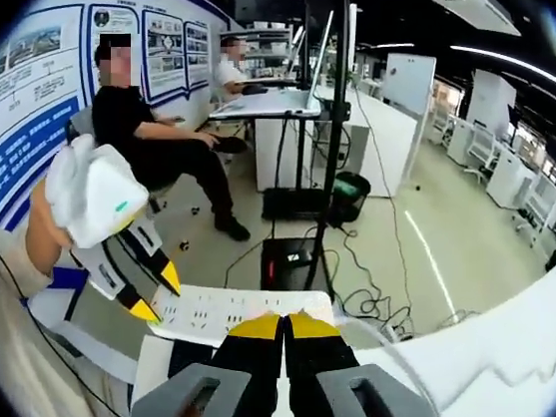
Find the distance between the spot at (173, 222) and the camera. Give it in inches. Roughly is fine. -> About 57 in.
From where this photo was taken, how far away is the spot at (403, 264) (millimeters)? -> About 1125 mm.
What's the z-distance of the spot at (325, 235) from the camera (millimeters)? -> About 1361 mm.
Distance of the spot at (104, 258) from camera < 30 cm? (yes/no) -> Yes.
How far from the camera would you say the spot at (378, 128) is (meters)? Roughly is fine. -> About 1.35 m.
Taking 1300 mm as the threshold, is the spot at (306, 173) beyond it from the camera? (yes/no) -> Yes.
